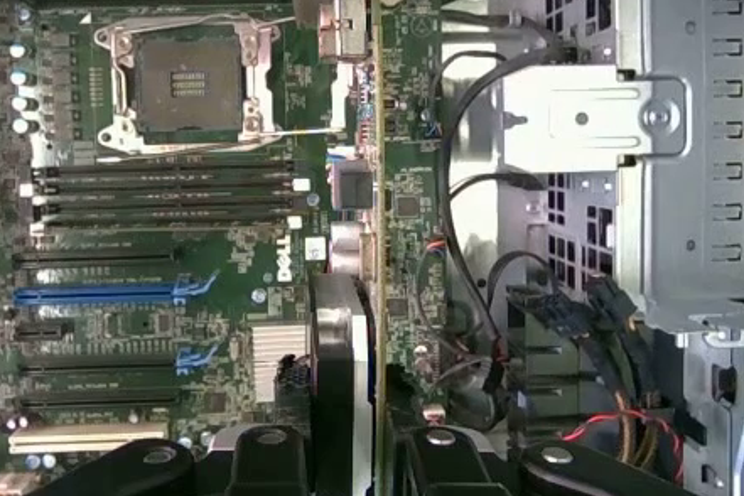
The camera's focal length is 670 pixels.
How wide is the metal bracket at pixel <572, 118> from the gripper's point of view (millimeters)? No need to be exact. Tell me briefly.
Close to 47 mm.

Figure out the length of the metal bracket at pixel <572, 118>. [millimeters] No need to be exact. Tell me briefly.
It's 86 mm long.

